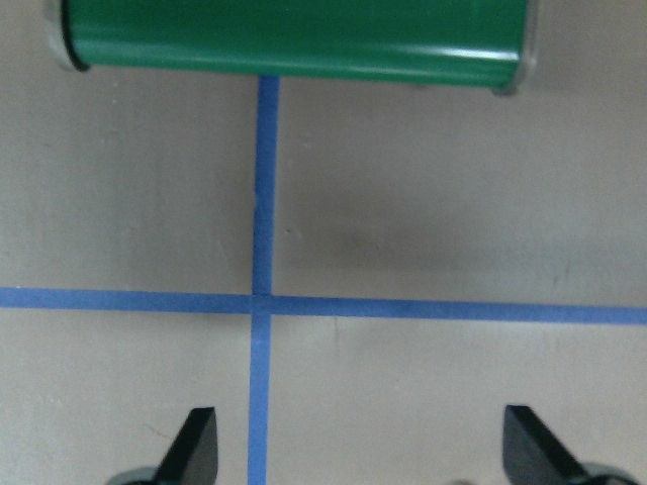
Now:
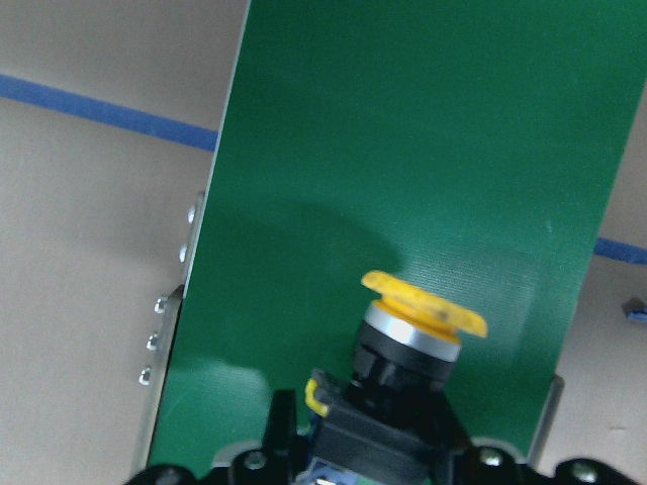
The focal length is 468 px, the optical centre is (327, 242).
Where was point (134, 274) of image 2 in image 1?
out of view
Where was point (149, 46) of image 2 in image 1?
out of view
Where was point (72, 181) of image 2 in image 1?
out of view
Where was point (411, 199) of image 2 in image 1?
out of view
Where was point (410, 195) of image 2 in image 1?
out of view
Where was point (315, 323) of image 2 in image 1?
out of view
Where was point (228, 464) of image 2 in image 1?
on the gripper
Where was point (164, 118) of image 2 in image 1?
out of view
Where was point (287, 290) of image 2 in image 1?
out of view
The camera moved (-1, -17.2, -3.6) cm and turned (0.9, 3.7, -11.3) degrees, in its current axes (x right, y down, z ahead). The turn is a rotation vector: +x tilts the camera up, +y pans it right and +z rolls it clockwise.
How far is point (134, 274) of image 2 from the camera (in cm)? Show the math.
In image 1: out of view, so can't triangulate
Depth ≈ 23.6 cm
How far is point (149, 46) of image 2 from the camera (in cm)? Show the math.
In image 1: out of view, so can't triangulate
Depth ≈ 22.1 cm
